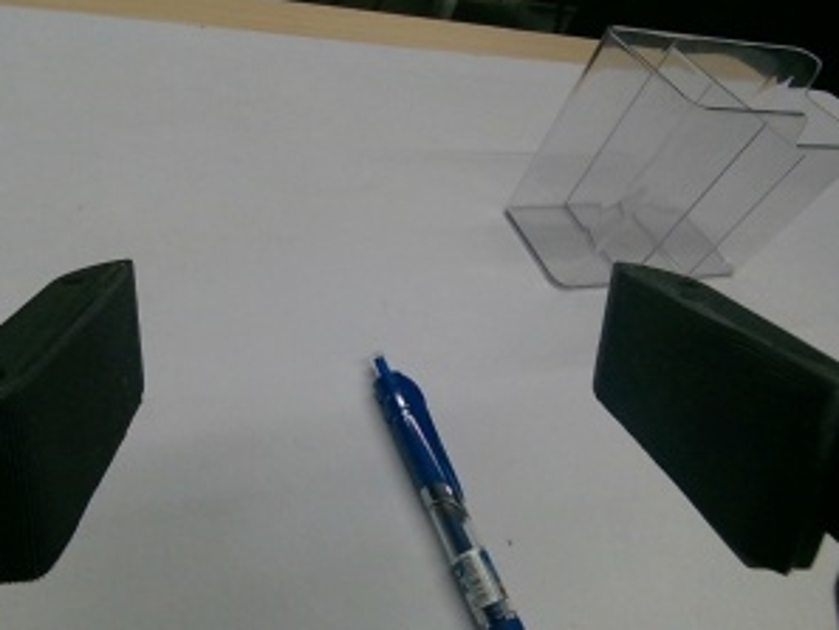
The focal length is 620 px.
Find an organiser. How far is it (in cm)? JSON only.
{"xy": [682, 156], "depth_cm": 23.8}
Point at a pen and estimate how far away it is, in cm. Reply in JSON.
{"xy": [439, 495], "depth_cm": 19.8}
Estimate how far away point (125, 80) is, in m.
0.32
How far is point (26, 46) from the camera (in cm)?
32.0
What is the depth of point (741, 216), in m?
0.28
